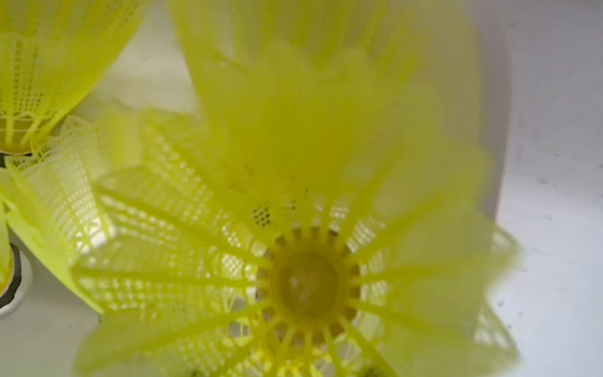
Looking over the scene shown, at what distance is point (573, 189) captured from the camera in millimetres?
161

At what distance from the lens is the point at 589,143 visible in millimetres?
155

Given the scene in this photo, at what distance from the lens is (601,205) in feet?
0.53

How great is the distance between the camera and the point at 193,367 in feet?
0.28

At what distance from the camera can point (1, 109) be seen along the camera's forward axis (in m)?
0.12

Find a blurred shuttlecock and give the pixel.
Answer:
(302, 282)

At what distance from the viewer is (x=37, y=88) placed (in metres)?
0.12
